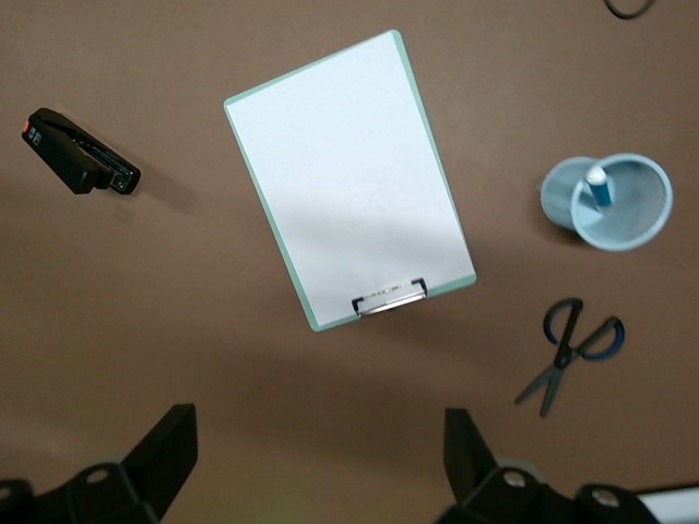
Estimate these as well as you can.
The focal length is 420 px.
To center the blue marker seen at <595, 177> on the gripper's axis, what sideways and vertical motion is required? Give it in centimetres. Move 23.1 centimetres to the right and 11.2 centimetres up.
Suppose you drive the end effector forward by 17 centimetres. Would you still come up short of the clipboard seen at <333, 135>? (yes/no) Yes
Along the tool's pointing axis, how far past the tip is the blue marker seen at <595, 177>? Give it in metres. Close to 0.225 metres.
